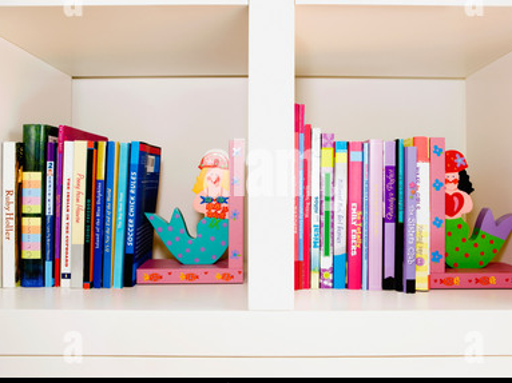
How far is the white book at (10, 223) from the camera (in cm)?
93.1
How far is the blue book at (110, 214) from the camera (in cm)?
94.0
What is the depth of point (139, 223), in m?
0.974
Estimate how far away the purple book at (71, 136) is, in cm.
94.2
